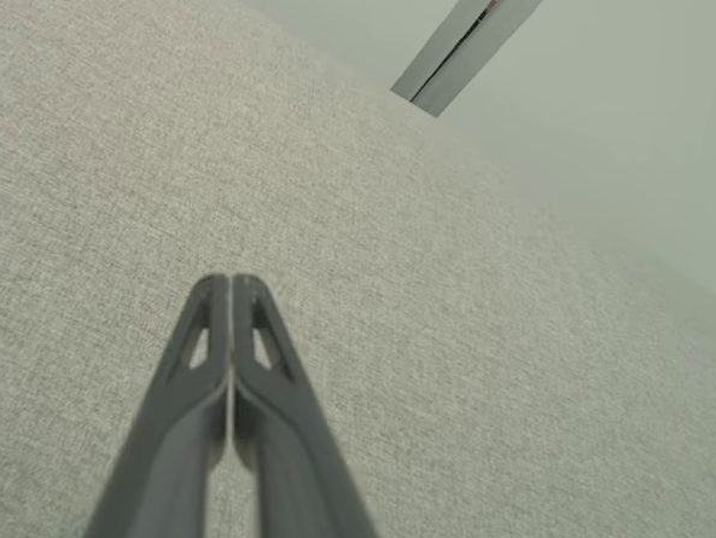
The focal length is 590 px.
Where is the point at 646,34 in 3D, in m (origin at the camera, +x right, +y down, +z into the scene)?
(0.323, -0.270, 0.757)

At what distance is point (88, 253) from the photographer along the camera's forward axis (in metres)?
0.184

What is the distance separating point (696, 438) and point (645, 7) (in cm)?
55.8

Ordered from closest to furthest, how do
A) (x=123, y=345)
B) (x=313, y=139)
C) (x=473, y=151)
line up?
(x=123, y=345) < (x=313, y=139) < (x=473, y=151)

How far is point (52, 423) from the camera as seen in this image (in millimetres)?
147

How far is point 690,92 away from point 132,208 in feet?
2.572

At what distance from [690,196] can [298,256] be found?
31.75 inches

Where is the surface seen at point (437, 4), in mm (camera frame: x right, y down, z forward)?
(90, -310, 721)

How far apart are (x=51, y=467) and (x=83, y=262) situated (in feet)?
0.222

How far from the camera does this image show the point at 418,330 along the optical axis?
0.265 meters

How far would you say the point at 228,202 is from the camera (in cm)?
24.2

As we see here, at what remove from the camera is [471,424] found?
0.820 ft

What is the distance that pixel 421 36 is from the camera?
2.442ft

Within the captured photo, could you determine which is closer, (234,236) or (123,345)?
(123,345)

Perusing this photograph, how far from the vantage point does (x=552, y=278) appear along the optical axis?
0.380 metres

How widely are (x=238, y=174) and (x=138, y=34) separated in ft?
0.339

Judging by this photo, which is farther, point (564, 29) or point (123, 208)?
point (564, 29)

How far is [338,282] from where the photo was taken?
253mm

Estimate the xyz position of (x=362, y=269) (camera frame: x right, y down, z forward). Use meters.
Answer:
(0.001, 0.000, 0.270)

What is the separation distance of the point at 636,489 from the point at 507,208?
0.609 feet

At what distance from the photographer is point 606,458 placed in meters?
0.291

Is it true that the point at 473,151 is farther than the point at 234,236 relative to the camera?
Yes

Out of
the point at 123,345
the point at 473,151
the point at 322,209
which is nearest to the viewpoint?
the point at 123,345
